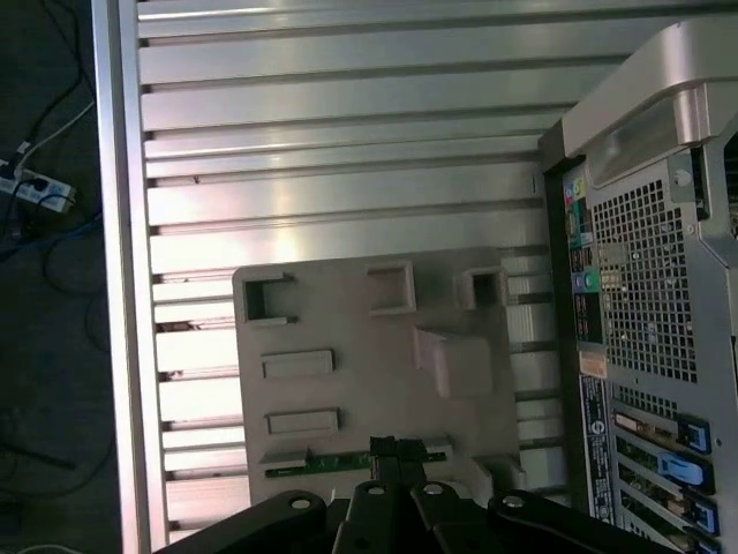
depth of the spot at pixel column 465, row 425: 36 cm
the spot at pixel column 19, row 113 or the thin green circuit-board stick at column 316, row 465 nearer camera: the thin green circuit-board stick at column 316, row 465
depth reading for the spot at pixel column 80, row 264: 117 cm
the grey plastic holder plate at column 346, row 312 distance from lens: 36 cm
depth reading for the spot at pixel column 16, row 392: 115 cm
the spot at pixel column 296, row 461 depth from viewpoint: 34 cm
d(the grey plastic holder plate at column 346, row 312, the thin green circuit-board stick at column 316, row 465): 12 cm
